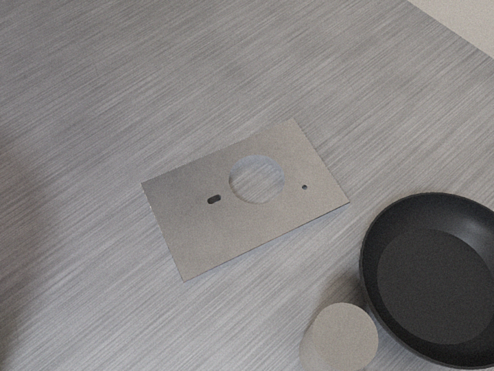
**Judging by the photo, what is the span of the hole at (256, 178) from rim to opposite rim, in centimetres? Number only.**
4.3

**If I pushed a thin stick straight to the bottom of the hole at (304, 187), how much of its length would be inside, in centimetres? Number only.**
0.6

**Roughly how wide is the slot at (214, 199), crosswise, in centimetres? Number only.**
0.5

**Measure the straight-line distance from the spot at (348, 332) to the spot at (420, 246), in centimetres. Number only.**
12.0

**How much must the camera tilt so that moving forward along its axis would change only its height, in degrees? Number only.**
27

